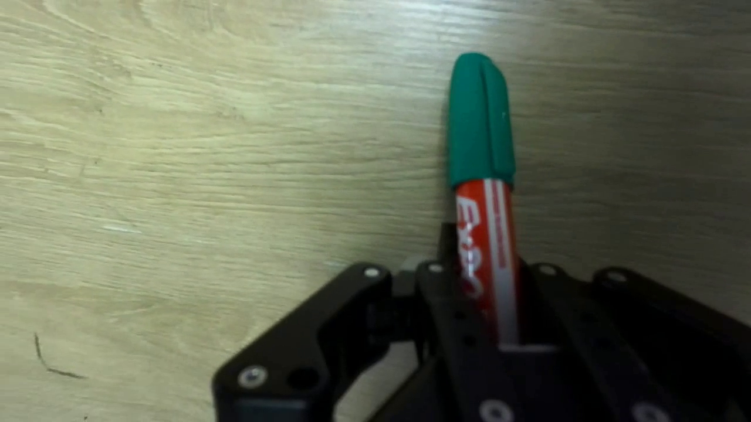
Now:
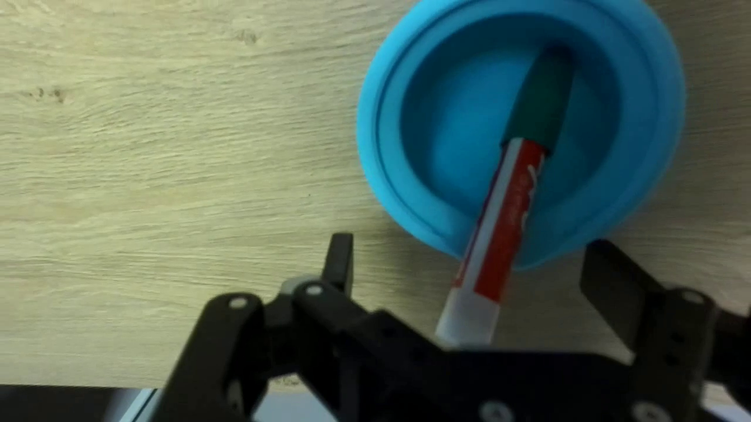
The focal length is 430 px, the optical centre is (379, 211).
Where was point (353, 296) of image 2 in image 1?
out of view
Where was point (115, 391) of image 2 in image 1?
out of view
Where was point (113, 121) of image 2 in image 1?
out of view
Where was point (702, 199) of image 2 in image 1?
out of view
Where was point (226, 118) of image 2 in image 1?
out of view
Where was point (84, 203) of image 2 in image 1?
out of view
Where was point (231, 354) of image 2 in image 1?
on the gripper
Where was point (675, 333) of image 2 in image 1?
on the gripper
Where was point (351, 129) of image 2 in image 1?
out of view
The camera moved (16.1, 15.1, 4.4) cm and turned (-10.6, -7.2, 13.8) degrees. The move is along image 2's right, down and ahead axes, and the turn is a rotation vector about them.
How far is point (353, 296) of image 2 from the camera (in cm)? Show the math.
In image 1: out of view, so can't triangulate
Depth ≈ 29.3 cm
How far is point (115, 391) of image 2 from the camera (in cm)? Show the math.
In image 1: out of view, so can't triangulate
Depth ≈ 83.8 cm
